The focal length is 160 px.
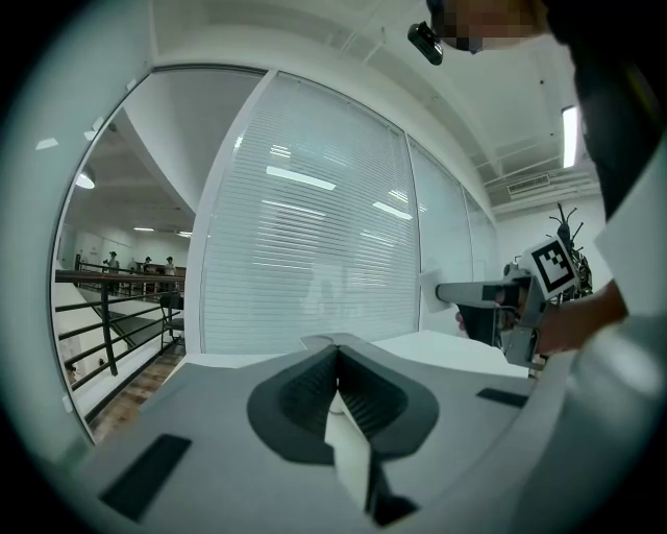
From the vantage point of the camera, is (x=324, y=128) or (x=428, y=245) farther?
(x=428, y=245)

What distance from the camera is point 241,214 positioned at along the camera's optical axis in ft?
1.615

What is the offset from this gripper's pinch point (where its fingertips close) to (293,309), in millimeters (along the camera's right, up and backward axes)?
(-155, -100, -443)

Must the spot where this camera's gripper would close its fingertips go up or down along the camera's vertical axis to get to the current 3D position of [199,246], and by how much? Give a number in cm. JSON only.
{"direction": "up", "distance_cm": 12.0}

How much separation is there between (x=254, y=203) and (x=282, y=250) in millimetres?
204

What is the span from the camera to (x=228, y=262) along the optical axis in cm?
46.5

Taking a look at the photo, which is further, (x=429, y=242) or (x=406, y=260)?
(x=429, y=242)

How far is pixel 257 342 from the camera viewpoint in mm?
485

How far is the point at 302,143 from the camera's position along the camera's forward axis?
619 mm

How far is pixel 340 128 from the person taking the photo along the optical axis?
72.9 centimetres

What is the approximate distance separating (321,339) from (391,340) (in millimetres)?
426

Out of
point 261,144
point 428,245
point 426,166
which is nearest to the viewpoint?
point 261,144

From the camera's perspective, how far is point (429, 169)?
1148 millimetres

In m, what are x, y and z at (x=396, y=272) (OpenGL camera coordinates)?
(0.334, -0.029, -0.803)

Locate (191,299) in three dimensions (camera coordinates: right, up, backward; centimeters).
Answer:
(-45.0, -10.3, -39.0)

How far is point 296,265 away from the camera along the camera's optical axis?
572mm

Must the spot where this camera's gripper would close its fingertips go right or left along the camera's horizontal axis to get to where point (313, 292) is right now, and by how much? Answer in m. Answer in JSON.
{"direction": "left", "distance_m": 0.087}

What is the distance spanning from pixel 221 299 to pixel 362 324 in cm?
57.0

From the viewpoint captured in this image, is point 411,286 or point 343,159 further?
point 411,286

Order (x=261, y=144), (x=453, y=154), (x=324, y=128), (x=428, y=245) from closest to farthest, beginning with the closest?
(x=261, y=144) < (x=324, y=128) < (x=428, y=245) < (x=453, y=154)

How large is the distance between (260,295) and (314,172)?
0.559m

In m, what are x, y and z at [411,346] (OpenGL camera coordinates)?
(0.350, -0.360, -0.625)

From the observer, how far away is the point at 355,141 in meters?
0.769

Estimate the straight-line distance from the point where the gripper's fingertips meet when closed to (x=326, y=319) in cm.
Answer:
52.4

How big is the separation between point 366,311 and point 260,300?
1.488 ft

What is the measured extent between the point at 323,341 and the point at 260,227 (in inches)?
17.47

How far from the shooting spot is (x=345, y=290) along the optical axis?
2.150 feet
